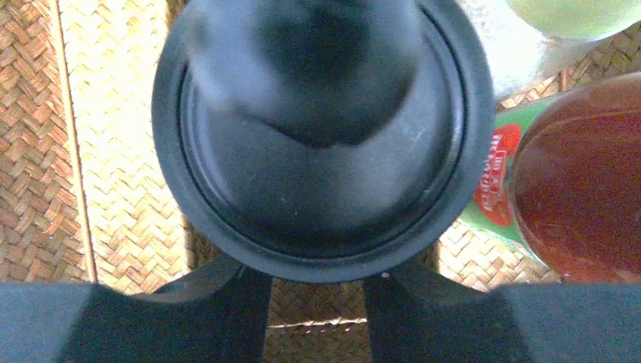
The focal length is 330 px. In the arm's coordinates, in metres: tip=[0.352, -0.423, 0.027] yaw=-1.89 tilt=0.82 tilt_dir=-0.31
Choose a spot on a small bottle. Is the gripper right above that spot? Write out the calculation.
Small bottle: pixel (555, 202)
Where the gripper would land: (317, 225)
Gap right in the image ≈ 0.056 m
Gap up in the image ≈ 0.019 m
Image right, in the arm's axes = (cos(yaw), sin(yaw)) = (cos(-1.89), sin(-1.89)) = (-0.314, -0.949)
Image up, in the arm's axes = (-sin(yaw), cos(yaw)) = (0.949, -0.314)
Move = gap right · image right + gap up · image up = 0.056 · (-0.314, -0.949) + 0.019 · (0.949, -0.314) = (0.000, -0.059) m
New position = tip + move = (0.352, -0.423) + (0.000, -0.059) = (0.352, -0.482) m
Length of the move = √(0.000² + (-0.059)²) = 0.059 m
Lined up (within 0.02 m)? 0.059 ≥ 0.02, so no
